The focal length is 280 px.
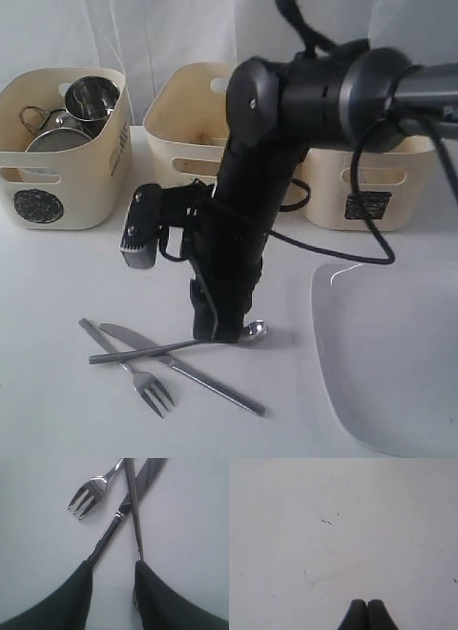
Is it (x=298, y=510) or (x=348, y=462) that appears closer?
(x=298, y=510)

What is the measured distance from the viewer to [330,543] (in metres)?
0.295

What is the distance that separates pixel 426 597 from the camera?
0.779 ft

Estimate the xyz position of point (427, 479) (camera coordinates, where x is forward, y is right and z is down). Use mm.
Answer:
(346, 106, -81)

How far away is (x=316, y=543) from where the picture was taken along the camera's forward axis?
297mm

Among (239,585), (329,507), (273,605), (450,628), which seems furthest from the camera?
(329,507)

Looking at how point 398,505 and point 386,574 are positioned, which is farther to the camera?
point 398,505

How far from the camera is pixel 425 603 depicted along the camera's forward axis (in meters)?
0.234

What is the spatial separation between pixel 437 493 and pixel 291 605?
207mm

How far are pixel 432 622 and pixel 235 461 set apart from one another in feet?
1.170

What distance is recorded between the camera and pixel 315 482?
14.56 inches

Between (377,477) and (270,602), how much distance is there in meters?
0.204

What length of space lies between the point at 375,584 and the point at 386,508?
0.343 feet

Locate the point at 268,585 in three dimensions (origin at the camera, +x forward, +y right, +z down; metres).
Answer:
(0.268, -0.069, 0.039)

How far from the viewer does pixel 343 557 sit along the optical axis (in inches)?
11.00

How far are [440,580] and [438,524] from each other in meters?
0.073

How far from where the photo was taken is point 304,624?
9.33 inches

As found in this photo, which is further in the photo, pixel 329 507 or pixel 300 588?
pixel 329 507

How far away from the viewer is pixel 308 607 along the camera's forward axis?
247 mm

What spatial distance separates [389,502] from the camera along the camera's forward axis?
1.069 feet

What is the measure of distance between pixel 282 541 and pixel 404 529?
0.429 ft

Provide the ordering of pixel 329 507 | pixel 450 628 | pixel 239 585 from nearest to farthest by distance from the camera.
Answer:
1. pixel 450 628
2. pixel 239 585
3. pixel 329 507

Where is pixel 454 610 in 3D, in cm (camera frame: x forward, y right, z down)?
(22.7, 9.1, 5.4)
